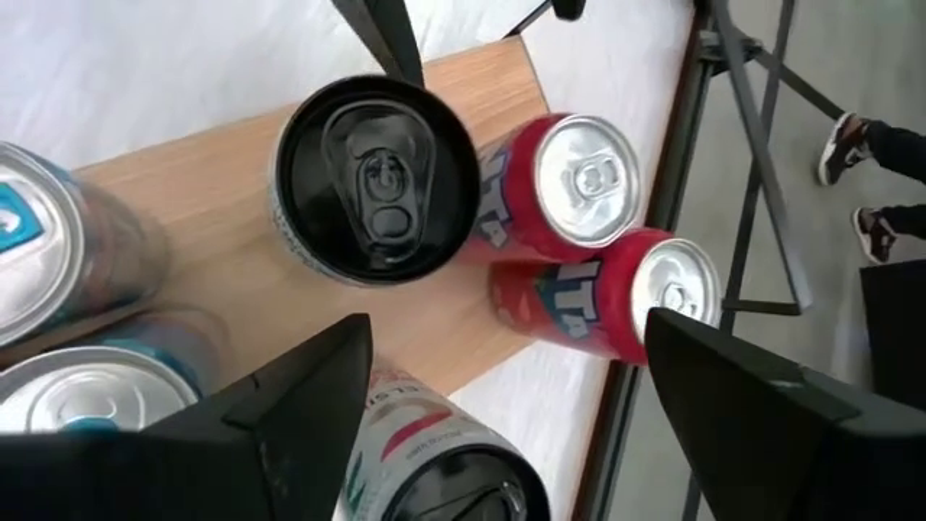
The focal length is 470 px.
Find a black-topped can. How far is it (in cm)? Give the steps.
Position in the image: (374, 165)
Opposite edges: (375, 75), (375, 284)
Size in pixels = 284 - 75 = 209 px
Physical size: about 5.3 cm
Depth = focal length * physical size / size in pixels = 470 * 5.3 / 209 = 11.9 cm
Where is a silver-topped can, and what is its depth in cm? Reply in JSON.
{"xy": [81, 388], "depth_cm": 11.5}
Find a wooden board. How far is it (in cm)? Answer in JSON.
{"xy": [194, 180], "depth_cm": 23.9}
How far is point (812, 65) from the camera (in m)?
1.925
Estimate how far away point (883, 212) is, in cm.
206.3
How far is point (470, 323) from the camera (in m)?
0.298
